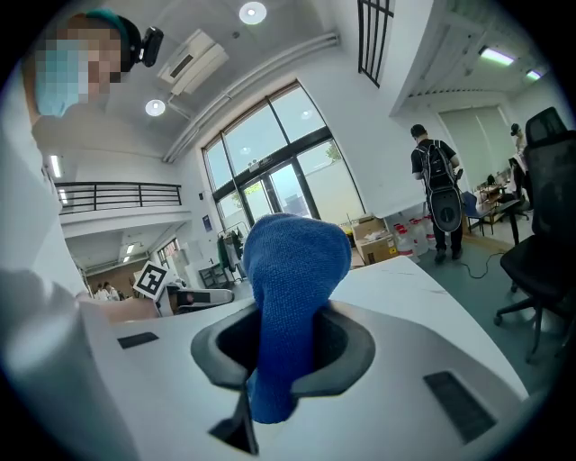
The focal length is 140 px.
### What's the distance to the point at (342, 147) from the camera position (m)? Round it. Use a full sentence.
The point at (342, 147) is at a depth of 2.21 meters.

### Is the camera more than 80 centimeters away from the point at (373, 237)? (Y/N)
Y

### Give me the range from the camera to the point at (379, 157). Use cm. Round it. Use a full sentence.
The z-distance from the camera to the point at (379, 157) is 196 centimeters.

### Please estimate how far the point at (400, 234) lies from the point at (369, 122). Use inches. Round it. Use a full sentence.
The point at (400, 234) and the point at (369, 122) are 82 inches apart.

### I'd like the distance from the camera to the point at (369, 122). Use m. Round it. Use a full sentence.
From the lens, the point at (369, 122) is about 1.90 meters away.

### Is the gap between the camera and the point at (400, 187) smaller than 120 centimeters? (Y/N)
N

